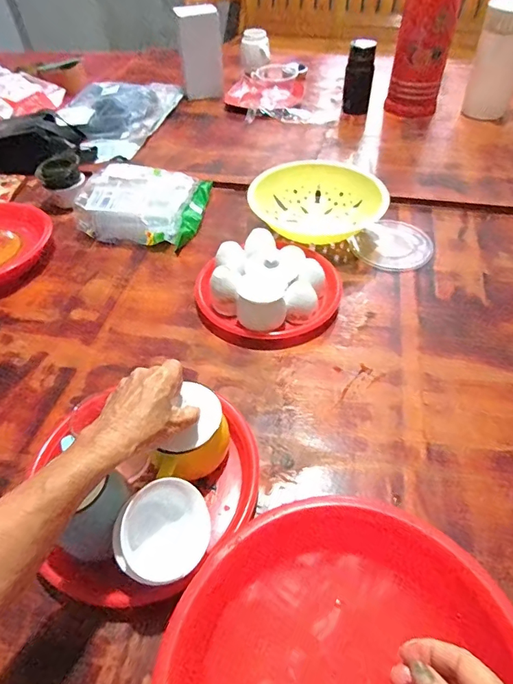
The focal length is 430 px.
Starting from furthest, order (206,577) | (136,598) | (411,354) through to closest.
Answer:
(411,354) → (136,598) → (206,577)

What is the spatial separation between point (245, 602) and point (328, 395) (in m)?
0.27

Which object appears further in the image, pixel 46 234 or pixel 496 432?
pixel 46 234

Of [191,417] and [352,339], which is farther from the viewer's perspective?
[352,339]

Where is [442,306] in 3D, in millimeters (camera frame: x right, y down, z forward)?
(291, -55, 681)

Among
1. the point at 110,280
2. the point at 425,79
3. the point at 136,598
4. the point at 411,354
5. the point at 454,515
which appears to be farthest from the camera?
the point at 425,79

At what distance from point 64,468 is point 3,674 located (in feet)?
0.79

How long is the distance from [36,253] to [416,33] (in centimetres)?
96.6

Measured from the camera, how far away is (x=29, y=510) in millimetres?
304

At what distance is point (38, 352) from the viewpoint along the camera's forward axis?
0.65 m

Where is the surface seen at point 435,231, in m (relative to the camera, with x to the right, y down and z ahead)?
(0.336, -0.207, 0.813)

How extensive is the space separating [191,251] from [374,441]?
47.6 centimetres

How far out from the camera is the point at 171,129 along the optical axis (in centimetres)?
109.8

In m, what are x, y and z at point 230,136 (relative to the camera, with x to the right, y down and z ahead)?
(-0.065, -0.509, 1.072)

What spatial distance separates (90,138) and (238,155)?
0.35m

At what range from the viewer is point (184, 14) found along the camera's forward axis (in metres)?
1.09

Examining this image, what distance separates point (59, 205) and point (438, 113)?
96.5 cm

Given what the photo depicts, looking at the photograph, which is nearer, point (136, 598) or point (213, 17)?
point (136, 598)

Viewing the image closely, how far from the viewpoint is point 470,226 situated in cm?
80.9

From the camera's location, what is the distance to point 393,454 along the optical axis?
1.698 feet

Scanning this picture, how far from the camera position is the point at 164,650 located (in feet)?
1.07

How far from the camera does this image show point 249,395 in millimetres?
583

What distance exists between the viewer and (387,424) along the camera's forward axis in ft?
1.79
